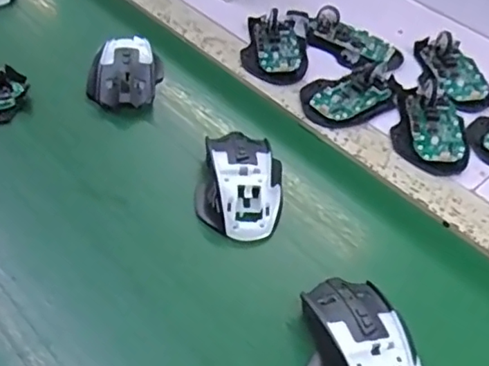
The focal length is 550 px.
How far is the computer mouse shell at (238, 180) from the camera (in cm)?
48.6
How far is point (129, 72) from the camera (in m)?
0.554
